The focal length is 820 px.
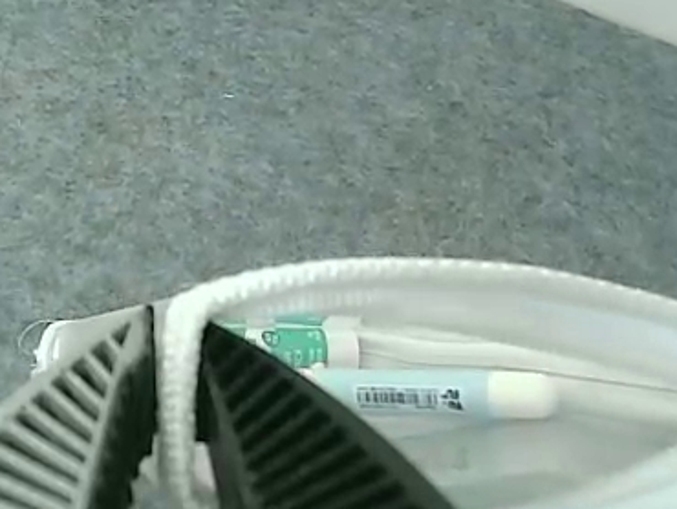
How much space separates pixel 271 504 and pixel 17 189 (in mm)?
259

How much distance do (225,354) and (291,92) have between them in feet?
0.886

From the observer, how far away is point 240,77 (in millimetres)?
376

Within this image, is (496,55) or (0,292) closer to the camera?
(0,292)

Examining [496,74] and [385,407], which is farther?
[496,74]

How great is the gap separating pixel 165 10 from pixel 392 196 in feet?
0.455

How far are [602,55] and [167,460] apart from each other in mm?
377

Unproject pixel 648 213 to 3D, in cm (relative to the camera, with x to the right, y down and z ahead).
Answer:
(14.4, -2.0, 40.4)

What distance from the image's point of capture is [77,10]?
1.204 feet

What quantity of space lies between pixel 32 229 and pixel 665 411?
0.235m

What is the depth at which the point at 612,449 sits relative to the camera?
176 millimetres

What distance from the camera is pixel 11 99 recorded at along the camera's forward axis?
337 mm

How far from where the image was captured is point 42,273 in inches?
12.06

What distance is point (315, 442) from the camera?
0.346 feet

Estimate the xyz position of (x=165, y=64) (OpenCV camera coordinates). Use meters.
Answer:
(-0.078, -0.086, 0.366)

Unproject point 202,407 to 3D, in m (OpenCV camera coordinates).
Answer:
(-0.021, 0.023, 0.124)

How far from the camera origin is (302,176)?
36.3 cm

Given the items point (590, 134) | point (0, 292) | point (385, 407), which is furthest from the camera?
point (590, 134)

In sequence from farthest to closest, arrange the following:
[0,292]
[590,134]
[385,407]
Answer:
1. [590,134]
2. [0,292]
3. [385,407]

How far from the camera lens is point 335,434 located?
0.346ft

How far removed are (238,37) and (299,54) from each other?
3.0cm

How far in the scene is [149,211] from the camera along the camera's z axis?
13.01 inches
